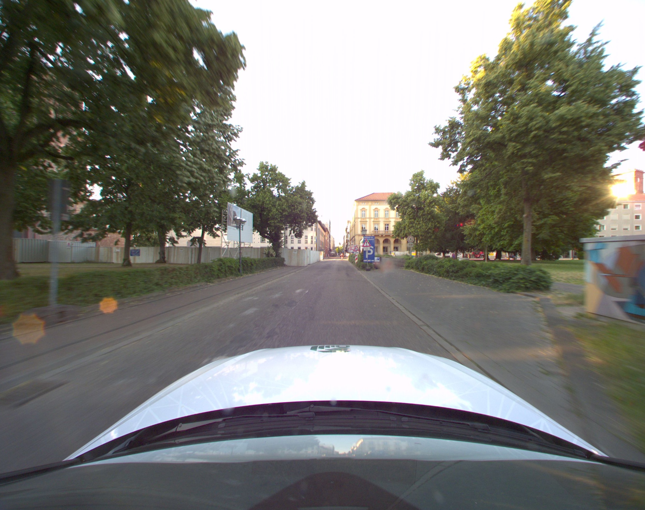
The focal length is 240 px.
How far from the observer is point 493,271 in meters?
10.2

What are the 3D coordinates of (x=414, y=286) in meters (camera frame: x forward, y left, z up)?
(11.15, -4.04, -1.52)

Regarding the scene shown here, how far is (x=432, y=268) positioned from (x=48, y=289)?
17.9 metres

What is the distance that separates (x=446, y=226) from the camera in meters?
38.9

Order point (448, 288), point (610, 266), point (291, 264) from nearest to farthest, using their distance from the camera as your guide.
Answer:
point (610, 266)
point (448, 288)
point (291, 264)

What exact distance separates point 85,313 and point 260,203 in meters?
17.9

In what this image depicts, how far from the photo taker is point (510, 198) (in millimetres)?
17181

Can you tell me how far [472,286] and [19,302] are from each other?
13837mm

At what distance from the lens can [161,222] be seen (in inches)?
701

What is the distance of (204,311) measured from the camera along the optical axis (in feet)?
22.4

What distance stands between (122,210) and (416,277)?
19293mm

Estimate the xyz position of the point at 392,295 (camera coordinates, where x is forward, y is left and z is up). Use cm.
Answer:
(905, -246, -157)

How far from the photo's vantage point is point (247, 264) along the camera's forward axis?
17041mm

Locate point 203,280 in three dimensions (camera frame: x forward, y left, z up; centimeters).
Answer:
(1169, 596, -126)

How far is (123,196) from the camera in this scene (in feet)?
55.2

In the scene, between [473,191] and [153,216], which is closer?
[473,191]

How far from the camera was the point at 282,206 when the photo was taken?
2338 centimetres

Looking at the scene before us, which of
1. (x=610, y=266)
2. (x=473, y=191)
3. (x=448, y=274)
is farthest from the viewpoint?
(x=473, y=191)

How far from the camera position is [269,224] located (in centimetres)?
2575

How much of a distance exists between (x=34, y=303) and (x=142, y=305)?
1992 mm

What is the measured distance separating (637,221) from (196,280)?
113 m

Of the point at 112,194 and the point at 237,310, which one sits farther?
the point at 112,194
